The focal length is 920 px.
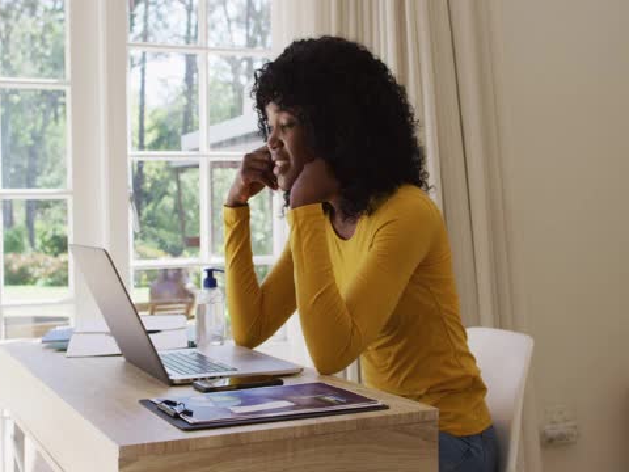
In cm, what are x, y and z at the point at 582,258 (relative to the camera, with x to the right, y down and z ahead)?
(93, 8, 324)

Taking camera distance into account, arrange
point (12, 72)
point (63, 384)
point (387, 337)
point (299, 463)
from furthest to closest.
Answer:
point (12, 72) > point (387, 337) > point (63, 384) > point (299, 463)

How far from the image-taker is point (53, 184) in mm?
2801

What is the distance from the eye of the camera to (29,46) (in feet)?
9.03

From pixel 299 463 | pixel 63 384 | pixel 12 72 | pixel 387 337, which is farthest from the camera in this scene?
pixel 12 72

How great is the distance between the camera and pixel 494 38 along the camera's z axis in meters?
2.92

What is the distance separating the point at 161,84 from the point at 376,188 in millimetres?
1275

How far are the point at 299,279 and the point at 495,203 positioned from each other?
4.65 ft

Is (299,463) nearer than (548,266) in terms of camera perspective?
Yes

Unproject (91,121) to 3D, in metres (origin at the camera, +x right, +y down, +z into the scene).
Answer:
(-0.69, -0.35, 2.82)

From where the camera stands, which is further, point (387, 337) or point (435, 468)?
point (387, 337)

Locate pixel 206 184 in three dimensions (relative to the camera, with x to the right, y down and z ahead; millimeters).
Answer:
(-346, -166, 2950)

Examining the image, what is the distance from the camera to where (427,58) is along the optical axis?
279 cm

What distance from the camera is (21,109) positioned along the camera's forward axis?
275 cm

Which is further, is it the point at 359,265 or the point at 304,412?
the point at 359,265

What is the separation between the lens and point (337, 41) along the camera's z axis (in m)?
1.94

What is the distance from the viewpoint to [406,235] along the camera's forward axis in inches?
66.8

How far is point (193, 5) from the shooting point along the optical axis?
2.93m

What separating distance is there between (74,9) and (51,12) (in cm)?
7

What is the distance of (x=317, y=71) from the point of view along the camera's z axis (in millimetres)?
1894

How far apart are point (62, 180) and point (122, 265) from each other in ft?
1.06

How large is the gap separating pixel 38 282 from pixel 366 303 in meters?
1.47

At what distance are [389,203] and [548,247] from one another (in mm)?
1535
